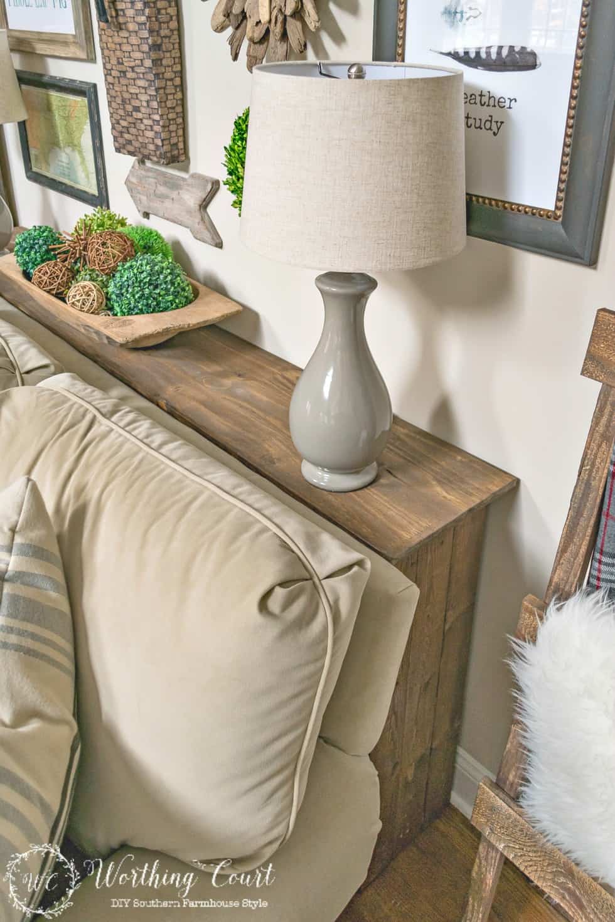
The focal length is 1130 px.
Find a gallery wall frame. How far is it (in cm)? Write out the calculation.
Location: (64, 140)
Opposite edges: (42, 74), (86, 204)
Size in the image = √((86 - 42)² + (204 - 74)²) = 137 px
Physical size ≈ 31.1 cm
Depth = focal length · physical size / size in the image = 1130 · 31.1 / 137 = 256.5 cm
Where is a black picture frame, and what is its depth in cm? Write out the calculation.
Location: (94, 127)
Opposite edges: (53, 78), (85, 203)
Size in the image = √((85 - 53)² + (203 - 78)²) = 129 px
Physical size ≈ 28.5 cm
Depth = focal length · physical size / size in the image = 1130 · 28.5 / 129 = 249.7 cm
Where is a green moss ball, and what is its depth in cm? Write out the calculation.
Location: (149, 286)
Opposite edges: (109, 290), (189, 282)
Size in the image = √((189 - 109)² + (290 - 282)²) = 80 px
Physical size ≈ 15.0 cm
Depth = focal length · physical size / size in the image = 1130 · 15.0 / 80 = 211.9 cm
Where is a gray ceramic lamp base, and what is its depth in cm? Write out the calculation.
Location: (341, 394)
Opposite edges: (337, 492), (345, 272)
Size in the image = √((345 - 337)² + (492 - 272)²) = 220 px
Physical size ≈ 32.7 cm
Depth = focal length · physical size / size in the image = 1130 · 32.7 / 220 = 168.0 cm
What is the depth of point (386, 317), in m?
1.865
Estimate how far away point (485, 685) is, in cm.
194.4
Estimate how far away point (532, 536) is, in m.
1.772
